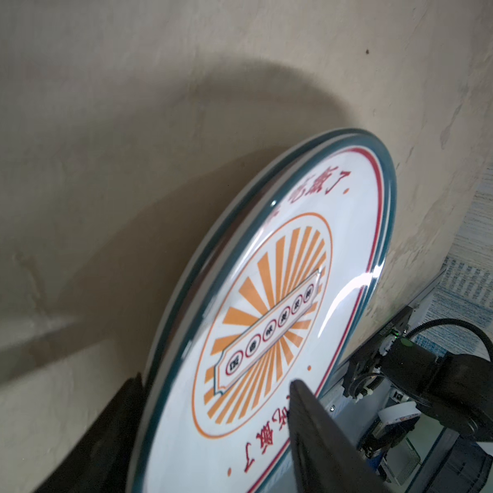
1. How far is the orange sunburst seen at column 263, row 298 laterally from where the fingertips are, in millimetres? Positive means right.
+21
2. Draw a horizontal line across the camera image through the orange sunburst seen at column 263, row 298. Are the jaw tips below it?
yes
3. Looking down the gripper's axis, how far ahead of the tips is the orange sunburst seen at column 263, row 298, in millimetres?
44
